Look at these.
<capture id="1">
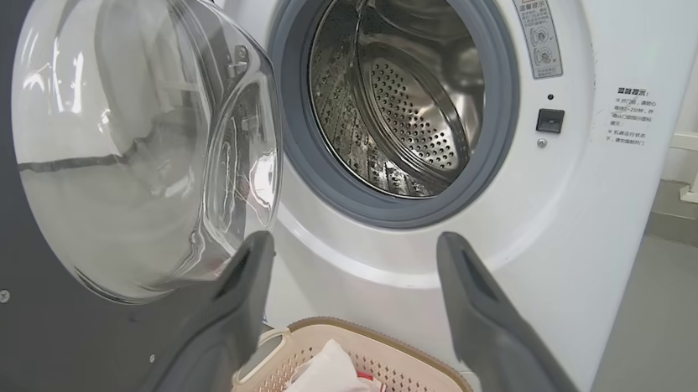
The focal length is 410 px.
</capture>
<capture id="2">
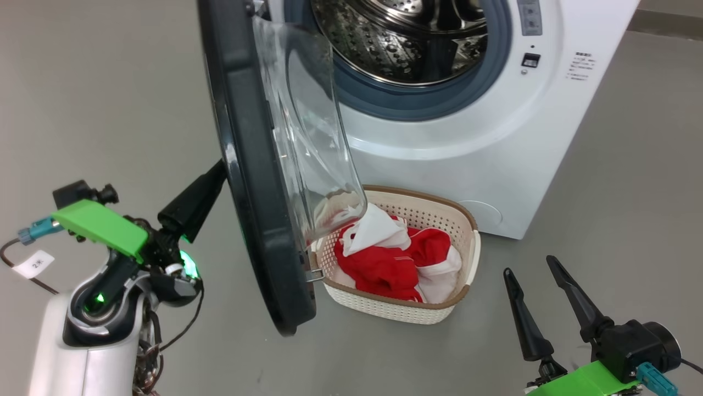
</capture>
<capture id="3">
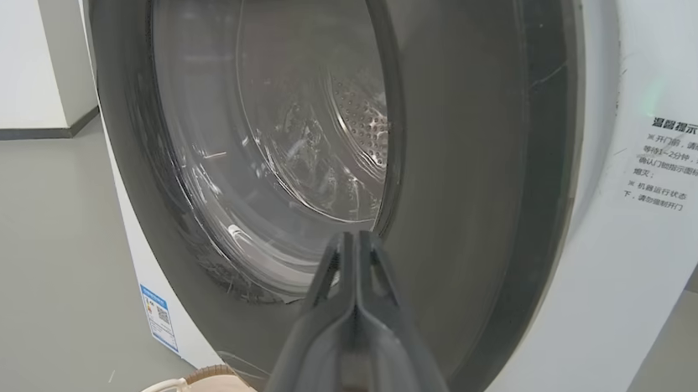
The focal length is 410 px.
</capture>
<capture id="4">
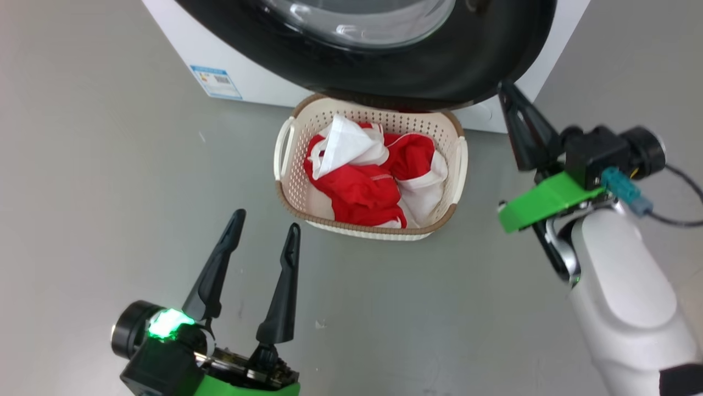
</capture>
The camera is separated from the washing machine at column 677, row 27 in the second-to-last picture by 20.3 cm.
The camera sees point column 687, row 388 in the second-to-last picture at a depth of 68.1 cm.
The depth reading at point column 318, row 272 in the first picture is 64.2 cm.
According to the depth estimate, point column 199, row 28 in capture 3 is 37.9 cm from the camera.
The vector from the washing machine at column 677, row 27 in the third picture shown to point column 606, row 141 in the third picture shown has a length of 6.6 cm.
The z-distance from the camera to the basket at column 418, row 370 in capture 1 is 56.6 cm.
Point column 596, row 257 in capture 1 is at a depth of 40.0 cm.
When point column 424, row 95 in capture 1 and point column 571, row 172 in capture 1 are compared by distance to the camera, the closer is point column 571, row 172 in capture 1.
